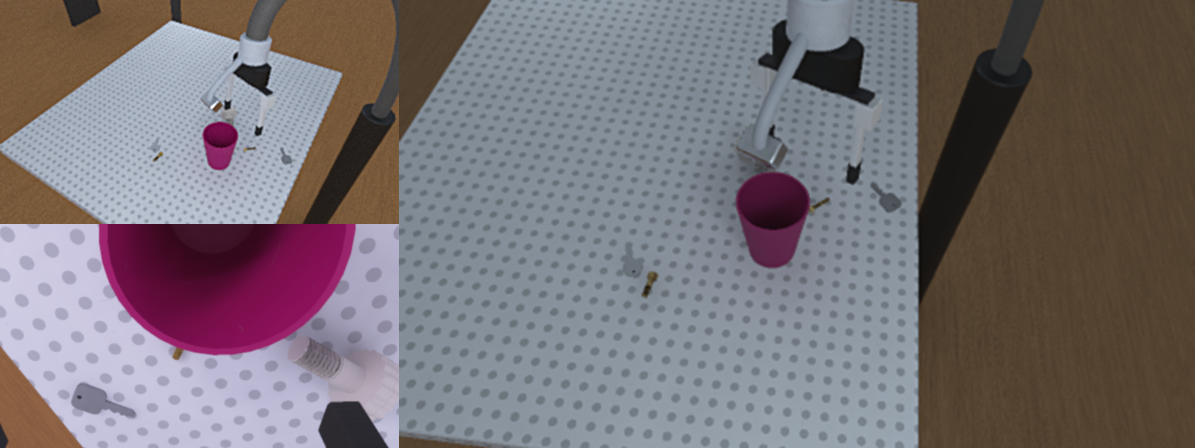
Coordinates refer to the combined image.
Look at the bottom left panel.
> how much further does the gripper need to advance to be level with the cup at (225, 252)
13.1 cm
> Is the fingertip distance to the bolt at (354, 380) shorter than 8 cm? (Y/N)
N
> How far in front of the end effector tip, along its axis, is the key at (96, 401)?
12.6 cm
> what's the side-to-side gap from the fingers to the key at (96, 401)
left: 5.8 cm
